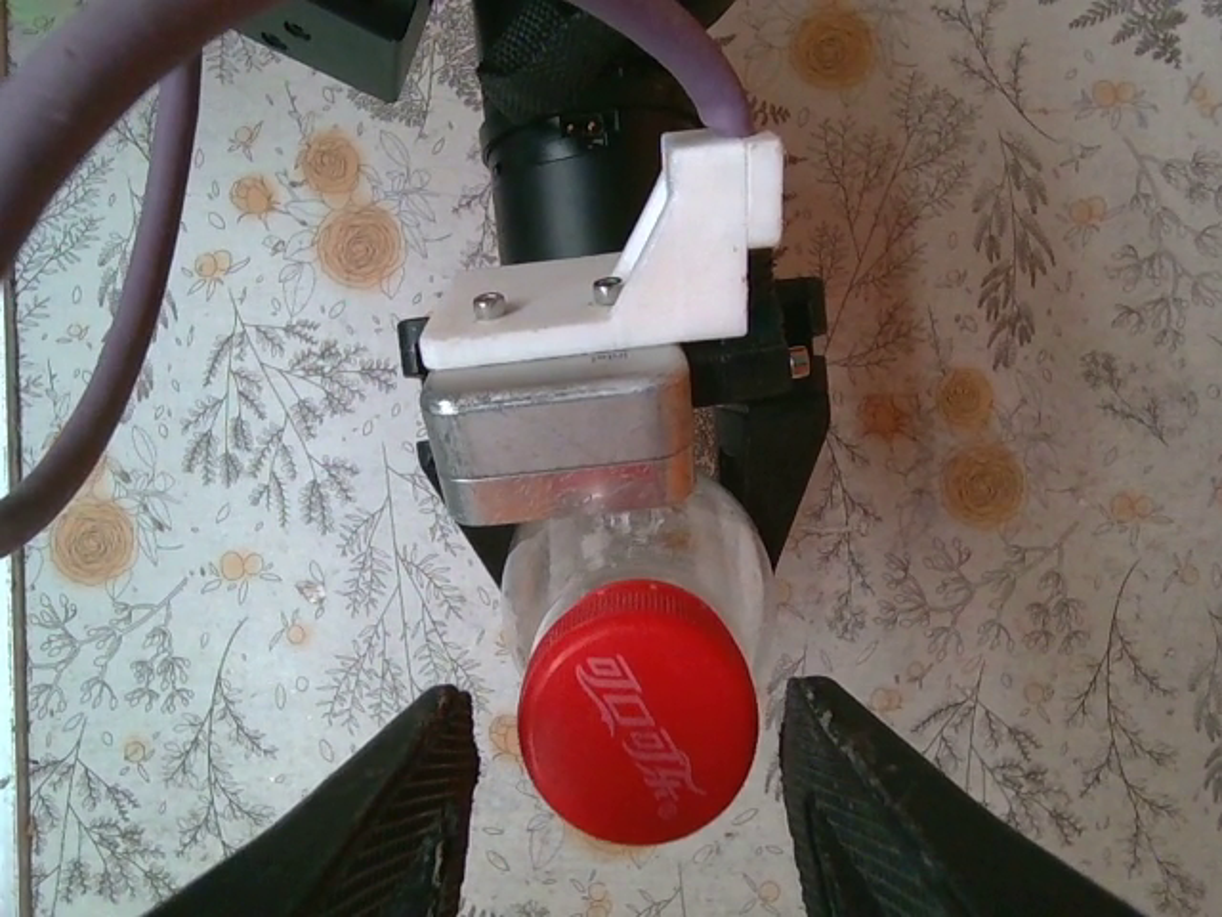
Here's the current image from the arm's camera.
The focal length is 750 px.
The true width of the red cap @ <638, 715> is 0.029 m.
